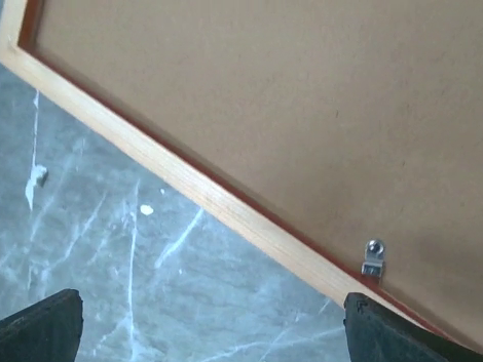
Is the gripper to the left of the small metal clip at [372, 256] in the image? yes
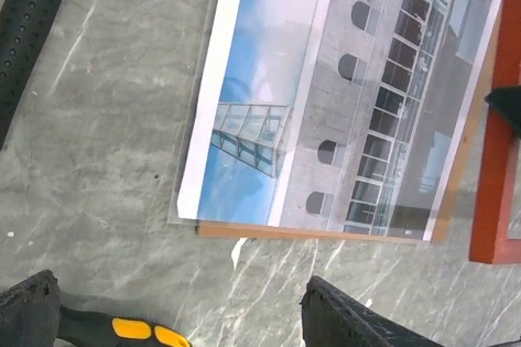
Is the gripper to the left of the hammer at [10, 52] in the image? no
